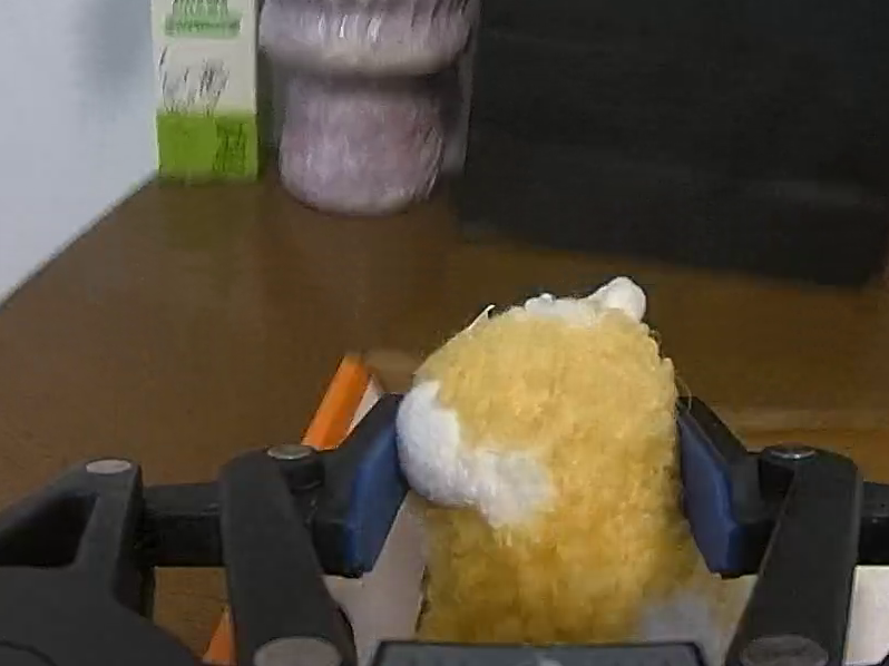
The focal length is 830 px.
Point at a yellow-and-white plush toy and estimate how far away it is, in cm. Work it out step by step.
Position in the image: (540, 448)
Opposite edges: (413, 487), (677, 459)
Size in pixels = √((677 − 413)² + (487 − 459)²) = 265 px
Physical size ≈ 4.2 cm
Depth = focal length × physical size ÷ size in pixels = 830 × 4.2 ÷ 265 = 13.2 cm
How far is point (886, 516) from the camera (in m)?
0.095
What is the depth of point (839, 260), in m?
0.480
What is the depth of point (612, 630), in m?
0.113
